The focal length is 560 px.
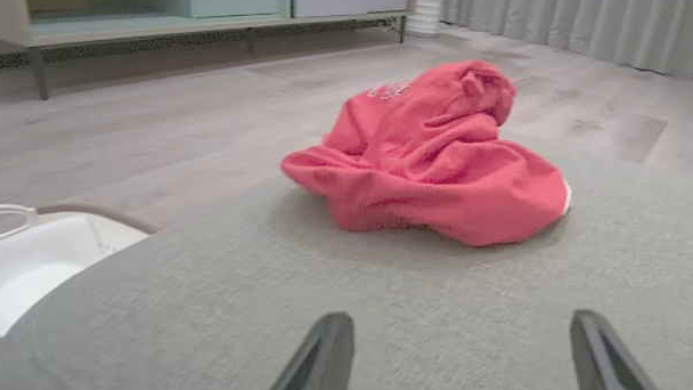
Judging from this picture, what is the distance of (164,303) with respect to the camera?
11.15 inches

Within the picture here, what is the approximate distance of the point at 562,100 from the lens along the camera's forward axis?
2.315 meters

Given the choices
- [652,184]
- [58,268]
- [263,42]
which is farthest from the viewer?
[263,42]

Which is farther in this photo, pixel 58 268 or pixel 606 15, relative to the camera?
pixel 606 15

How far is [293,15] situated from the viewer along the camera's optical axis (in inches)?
94.57

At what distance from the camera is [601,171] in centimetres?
44.3

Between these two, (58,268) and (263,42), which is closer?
(58,268)

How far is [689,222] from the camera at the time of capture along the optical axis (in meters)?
0.348

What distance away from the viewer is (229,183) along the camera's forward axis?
1.327m

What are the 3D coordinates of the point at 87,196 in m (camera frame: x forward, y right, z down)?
(1.219, -0.502, 0.011)

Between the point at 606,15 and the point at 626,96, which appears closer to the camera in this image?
the point at 626,96

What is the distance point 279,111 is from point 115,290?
5.116ft

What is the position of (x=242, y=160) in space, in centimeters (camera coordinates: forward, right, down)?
(144.5, -24.3, -7.8)

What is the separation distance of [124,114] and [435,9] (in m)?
2.206

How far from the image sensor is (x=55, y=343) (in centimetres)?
27.3

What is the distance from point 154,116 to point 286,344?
1537mm

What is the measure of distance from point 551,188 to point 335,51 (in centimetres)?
246.2

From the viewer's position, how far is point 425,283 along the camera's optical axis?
0.930ft

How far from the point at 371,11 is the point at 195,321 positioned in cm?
272.0

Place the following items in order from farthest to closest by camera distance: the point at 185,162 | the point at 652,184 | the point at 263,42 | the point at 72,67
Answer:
the point at 263,42 → the point at 72,67 → the point at 185,162 → the point at 652,184

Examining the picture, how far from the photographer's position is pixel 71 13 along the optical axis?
1.913m

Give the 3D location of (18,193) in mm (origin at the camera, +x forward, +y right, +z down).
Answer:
(1217, -626, 4)

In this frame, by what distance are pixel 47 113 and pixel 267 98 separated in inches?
23.96
